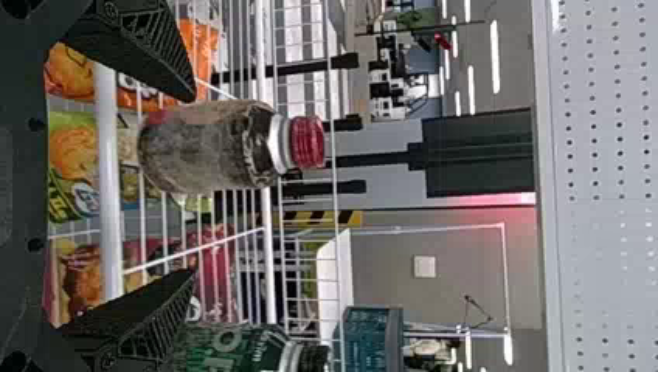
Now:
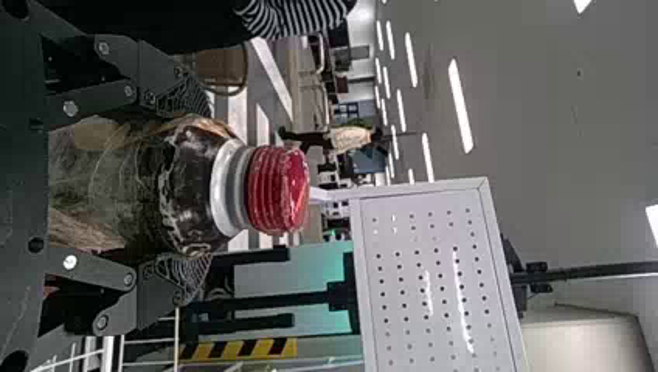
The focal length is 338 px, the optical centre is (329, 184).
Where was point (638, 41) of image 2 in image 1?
out of view
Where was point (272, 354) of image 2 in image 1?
[339, 223]
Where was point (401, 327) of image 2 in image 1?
[583, 79]
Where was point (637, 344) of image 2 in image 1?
out of view
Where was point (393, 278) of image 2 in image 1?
[579, 26]
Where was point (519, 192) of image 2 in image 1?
hidden
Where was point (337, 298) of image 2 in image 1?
[416, 158]
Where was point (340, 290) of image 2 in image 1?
[422, 150]
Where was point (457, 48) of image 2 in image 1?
out of view
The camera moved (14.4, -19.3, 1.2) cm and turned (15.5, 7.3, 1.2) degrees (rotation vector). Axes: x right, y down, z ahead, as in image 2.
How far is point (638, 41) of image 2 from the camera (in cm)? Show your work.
Same point in image 1: out of view, so can't triangulate
Depth ≈ 174.3 cm
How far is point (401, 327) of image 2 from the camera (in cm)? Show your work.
Same point in image 1: (583, 79)
Lens distortion: small
Corrected for the turn = (583, 79) rotated by (-15.5, -7.3, -1.2) degrees = (511, 174)
Parallax in y = 174 − 327 = -153 px
Pixels from centre = 174 − 184 = -10 px
Depth = (focal length × move down − pixels from centre × move ahead) ÷ parallax = (338 × (-19.3) − (-10) × 1.2) ÷ (-153) = (-6523.4 − (-12)) ÷ (-153) = -6511.4 ÷ (-153) = 42.6 cm
